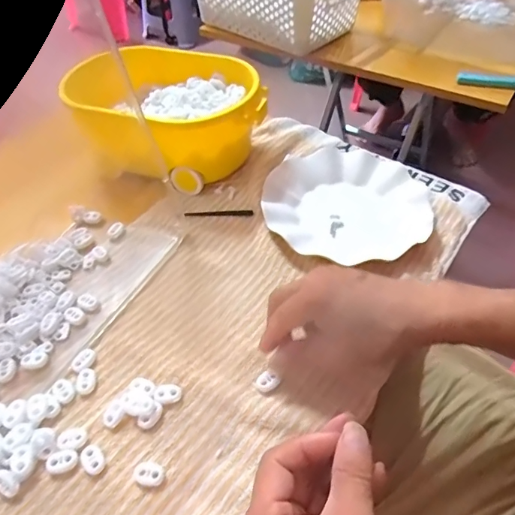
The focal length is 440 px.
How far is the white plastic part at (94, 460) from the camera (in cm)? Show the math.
Opposite edges: (92, 444), (92, 476)
True span ≈ 2.4 cm
Span in pixels = 476 − 444 = 32 px
Distance = focal length × true span / span in pixels = 440 × 2.4 / 32 = 33.0 cm
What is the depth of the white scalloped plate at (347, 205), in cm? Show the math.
Opposite edges: (260, 207), (432, 207)
True span ≈ 19.9 cm
Span in pixels = 432 − 260 = 172 px
Distance = focal length × true span / span in pixels = 440 × 19.9 / 172 = 50.9 cm
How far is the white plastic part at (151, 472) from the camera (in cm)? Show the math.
Opposite edges: (132, 474), (165, 474)
True span ≈ 2.4 cm
Span in pixels = 165 − 132 = 33 px
Distance = focal length × true span / span in pixels = 440 × 2.4 / 33 = 32.0 cm
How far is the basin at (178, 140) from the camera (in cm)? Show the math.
Opposite edges: (58, 95), (267, 95)
True span ≈ 26.2 cm
Span in pixels = 267 − 58 = 209 px
Distance = focal length × true span / span in pixels = 440 × 26.2 / 209 = 55.2 cm
